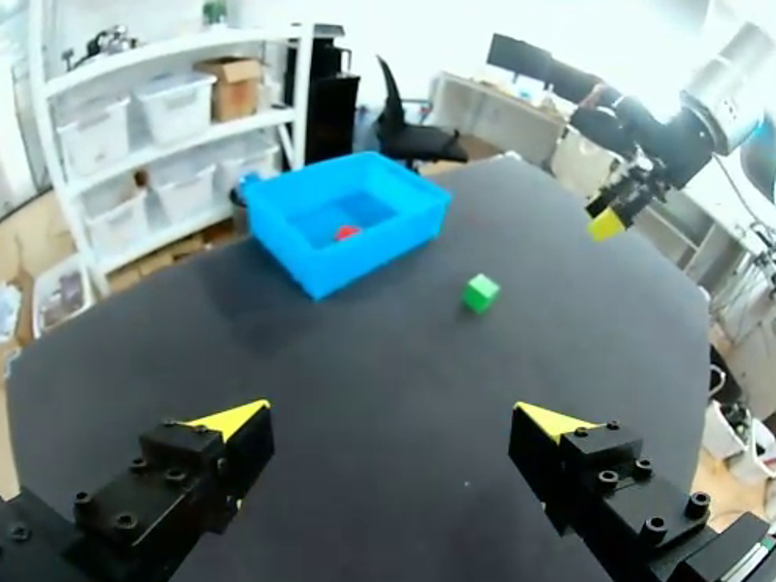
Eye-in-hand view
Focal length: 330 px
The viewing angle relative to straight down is 45°.
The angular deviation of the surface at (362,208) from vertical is 88°.
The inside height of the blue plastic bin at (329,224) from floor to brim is 0.068 metres.
